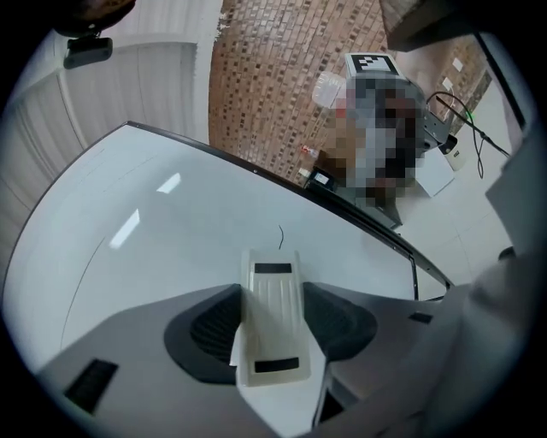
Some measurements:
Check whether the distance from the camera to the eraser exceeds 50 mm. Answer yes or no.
yes

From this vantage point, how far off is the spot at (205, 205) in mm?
168

